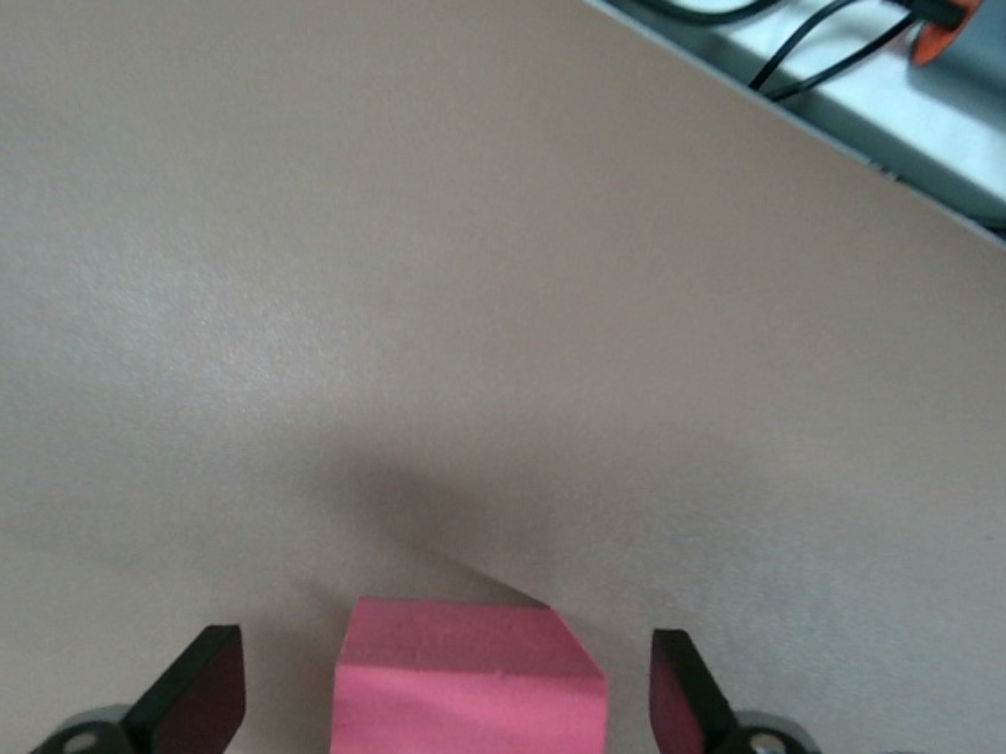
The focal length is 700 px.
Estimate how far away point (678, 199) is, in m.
0.217
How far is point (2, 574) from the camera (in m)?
0.196
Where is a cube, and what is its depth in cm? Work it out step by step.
Location: (467, 717)
Endpoints: (332, 712), (606, 721)
Apparent size = sqrt((606 - 332)^2 + (721 - 712)^2) = 274 px
Real size ≈ 5.9 cm
Depth = focal length * real size / apparent size = 700 * 5.9 / 274 = 15.1 cm
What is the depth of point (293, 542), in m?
0.203
